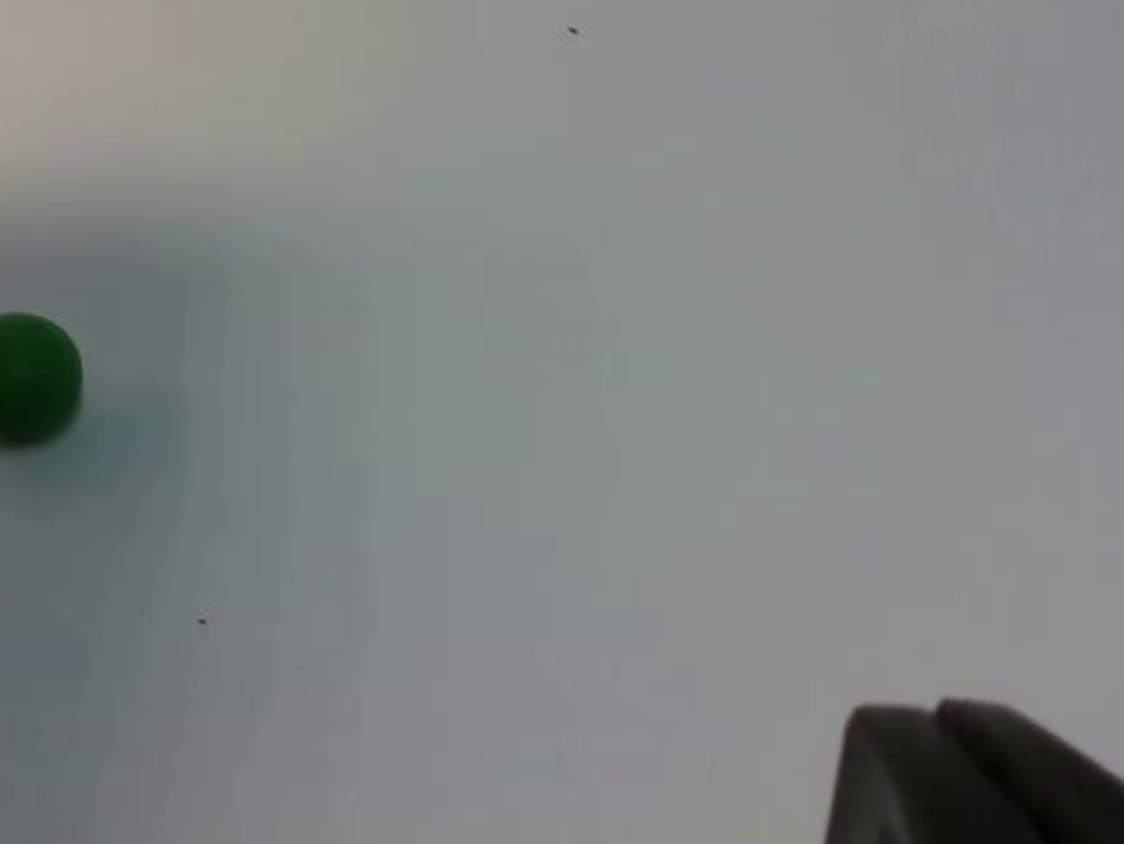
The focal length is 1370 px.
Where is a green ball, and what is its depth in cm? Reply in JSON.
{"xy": [16, 367], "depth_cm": 46.1}
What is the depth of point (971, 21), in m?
0.670
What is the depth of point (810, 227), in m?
0.570
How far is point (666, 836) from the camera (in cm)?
39.2
